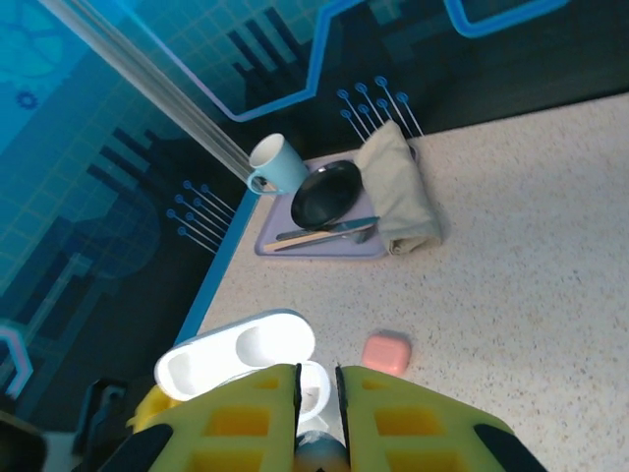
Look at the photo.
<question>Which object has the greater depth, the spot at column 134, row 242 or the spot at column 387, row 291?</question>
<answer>the spot at column 134, row 242</answer>
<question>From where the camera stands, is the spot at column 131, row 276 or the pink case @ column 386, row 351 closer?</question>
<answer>the pink case @ column 386, row 351</answer>
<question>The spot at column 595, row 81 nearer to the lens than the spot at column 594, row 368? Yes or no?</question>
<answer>no</answer>
